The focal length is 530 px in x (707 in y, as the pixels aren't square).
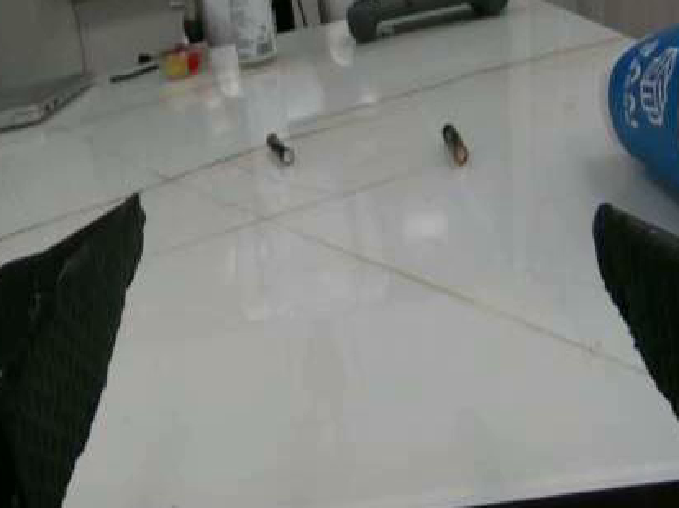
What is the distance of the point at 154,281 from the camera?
30.5cm

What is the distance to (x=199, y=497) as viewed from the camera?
189 millimetres

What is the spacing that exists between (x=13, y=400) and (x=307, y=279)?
21.2 cm

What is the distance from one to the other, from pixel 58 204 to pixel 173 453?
29.5 centimetres

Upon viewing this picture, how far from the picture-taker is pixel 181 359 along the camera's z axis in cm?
24.7

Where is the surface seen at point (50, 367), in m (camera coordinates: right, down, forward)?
(-0.046, 0.013, 0.082)

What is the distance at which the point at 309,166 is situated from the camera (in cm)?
39.7

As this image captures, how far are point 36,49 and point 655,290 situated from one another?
2808 mm

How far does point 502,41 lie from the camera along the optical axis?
0.579 metres

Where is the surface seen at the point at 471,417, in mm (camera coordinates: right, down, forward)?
(47, 44, 196)

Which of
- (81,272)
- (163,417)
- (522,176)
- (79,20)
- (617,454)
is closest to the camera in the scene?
(81,272)

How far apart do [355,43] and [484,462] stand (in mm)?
584

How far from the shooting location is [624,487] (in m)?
0.170

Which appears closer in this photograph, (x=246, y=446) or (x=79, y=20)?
(x=246, y=446)

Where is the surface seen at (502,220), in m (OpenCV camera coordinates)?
(0.088, -0.014, 0.294)

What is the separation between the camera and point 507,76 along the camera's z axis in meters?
0.481

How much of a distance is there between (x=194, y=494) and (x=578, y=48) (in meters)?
0.473

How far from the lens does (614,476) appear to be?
0.171m

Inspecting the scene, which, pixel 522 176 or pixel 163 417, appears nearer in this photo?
pixel 163 417

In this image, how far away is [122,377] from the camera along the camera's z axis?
24.4 centimetres

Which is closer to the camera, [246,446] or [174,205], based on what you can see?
[246,446]

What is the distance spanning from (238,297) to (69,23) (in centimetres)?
251.7

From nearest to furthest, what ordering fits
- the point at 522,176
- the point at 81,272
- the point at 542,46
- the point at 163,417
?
1. the point at 81,272
2. the point at 163,417
3. the point at 522,176
4. the point at 542,46
